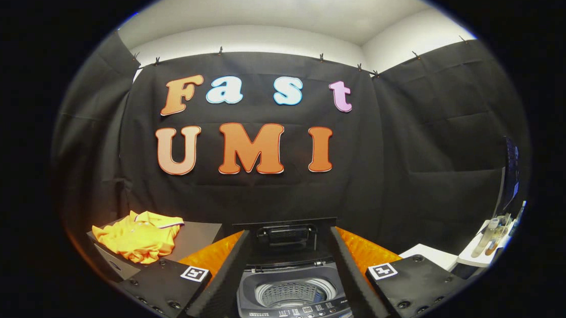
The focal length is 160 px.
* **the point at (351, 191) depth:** 102.0cm
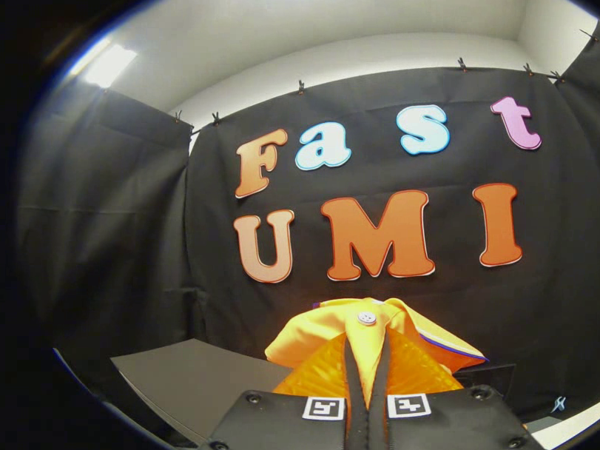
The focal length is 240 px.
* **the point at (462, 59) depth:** 74.3cm
